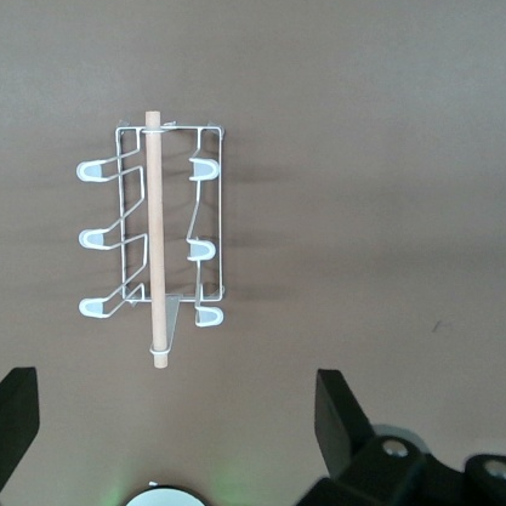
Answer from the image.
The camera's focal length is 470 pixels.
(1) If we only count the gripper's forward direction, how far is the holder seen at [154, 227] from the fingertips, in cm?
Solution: About 27.7 cm.
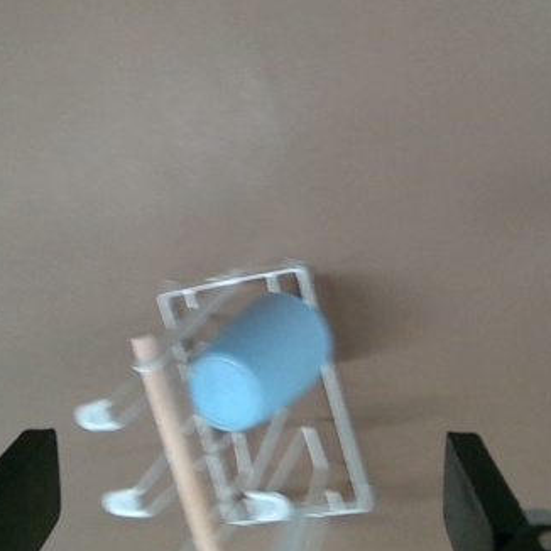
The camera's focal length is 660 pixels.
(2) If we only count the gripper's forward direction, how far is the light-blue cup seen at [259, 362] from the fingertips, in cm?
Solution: About 24.6 cm.
